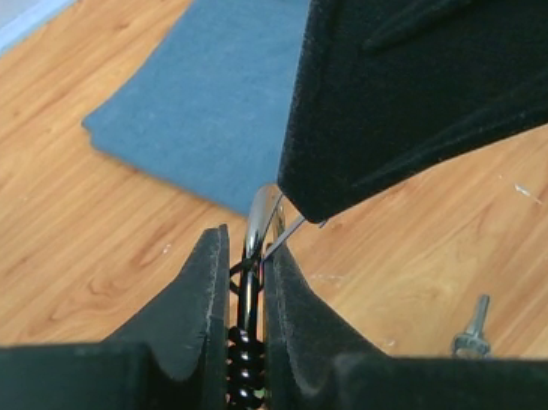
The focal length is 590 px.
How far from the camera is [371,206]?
47.7cm

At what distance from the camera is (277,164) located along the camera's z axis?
1.615ft

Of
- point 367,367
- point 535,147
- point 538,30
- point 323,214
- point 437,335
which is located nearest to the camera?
point 367,367

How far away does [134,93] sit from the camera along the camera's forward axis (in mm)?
570

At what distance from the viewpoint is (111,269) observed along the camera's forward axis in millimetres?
495

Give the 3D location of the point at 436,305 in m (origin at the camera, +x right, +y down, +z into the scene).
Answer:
(0.116, 0.072, 0.429)

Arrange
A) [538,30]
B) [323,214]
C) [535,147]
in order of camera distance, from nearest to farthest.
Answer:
[538,30]
[323,214]
[535,147]

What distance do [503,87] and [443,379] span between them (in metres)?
0.069

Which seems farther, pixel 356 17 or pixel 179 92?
pixel 179 92

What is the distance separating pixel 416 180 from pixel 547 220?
10.0 centimetres

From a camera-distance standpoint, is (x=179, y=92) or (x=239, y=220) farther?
(x=179, y=92)

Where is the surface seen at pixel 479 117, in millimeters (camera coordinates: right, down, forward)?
(33, -14, 95)

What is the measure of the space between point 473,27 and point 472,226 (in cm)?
38.7

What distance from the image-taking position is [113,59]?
2.036ft

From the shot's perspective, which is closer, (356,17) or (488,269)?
(356,17)

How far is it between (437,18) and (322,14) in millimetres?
17

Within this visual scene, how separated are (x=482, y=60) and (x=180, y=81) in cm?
50.3

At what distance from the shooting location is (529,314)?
413mm

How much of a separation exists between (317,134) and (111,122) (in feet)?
1.596

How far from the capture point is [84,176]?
54.9 centimetres

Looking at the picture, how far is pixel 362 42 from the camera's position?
0.299ft

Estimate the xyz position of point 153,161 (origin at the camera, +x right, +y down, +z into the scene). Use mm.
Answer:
(-108, -39, 523)

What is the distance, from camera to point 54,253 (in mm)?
515
